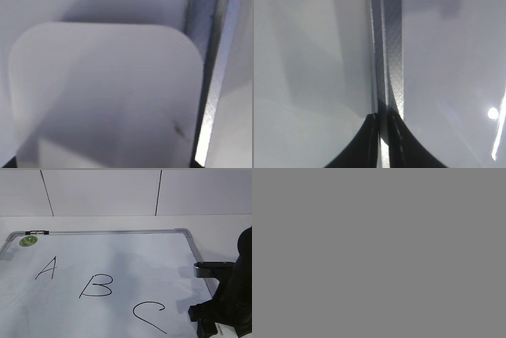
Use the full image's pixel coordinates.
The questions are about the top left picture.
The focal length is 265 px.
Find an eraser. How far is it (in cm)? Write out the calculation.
Pixel: (107, 116)
Edges: (17, 136), (193, 136)
Size in the image = 193 - 17 = 176 px
True size ≈ 6.1 cm
Depth = focal length × true size / size in the image = 265 × 6.1 / 176 = 9.2 cm
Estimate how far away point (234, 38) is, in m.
0.115
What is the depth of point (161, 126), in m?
0.090
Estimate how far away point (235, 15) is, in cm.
10.9
